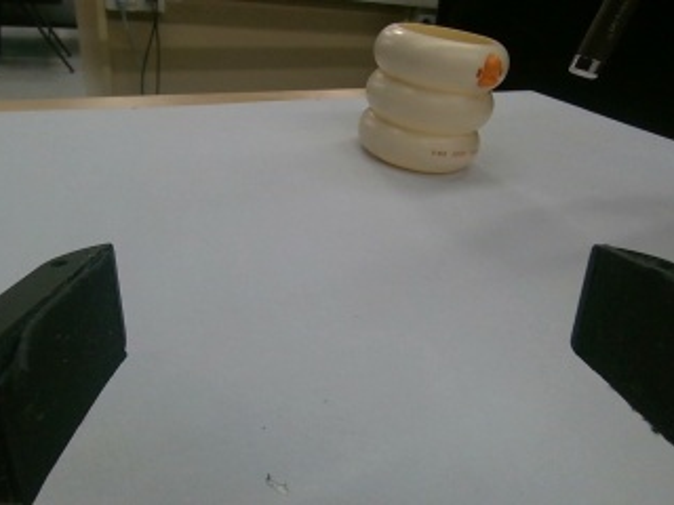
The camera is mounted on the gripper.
[request] Length of the straight line joining the cup @ x=432, y=97 and the spot at x=308, y=55?
Options: 2026 millimeters | 1418 millimeters | 2895 millimeters | 993 millimeters
[reply] 1418 millimeters
[request] Camera distance of the spot at x=445, y=99?
Options: 188 millimeters | 344 millimeters | 630 millimeters | 1153 millimeters
[reply] 344 millimeters
[request] How far does the cup @ x=432, y=97 lie from the point of view of this shot?
Options: 344 millimeters | 244 millimeters
[reply] 344 millimeters
[request] Please report the distance between the lens and the spot at x=97, y=91.
Options: 2332 millimeters | 1591 millimeters
[reply] 1591 millimeters
[request] Give me the range from the camera to the spot at x=487, y=430.
Options: 489 millimeters | 107 millimeters | 177 millimeters | 294 millimeters
[reply] 177 millimeters
[request] Range to the spot at x=175, y=276?
Options: 218 millimeters | 432 millimeters
[reply] 218 millimeters
[request] what is distance of the spot at x=308, y=55 to the camera
Options: 1623 millimeters | 3240 millimeters | 813 millimeters
[reply] 1623 millimeters
[request] What's the depth to the spot at x=517, y=123?
Options: 879 millimeters | 218 millimeters | 347 millimeters | 552 millimeters
[reply] 552 millimeters
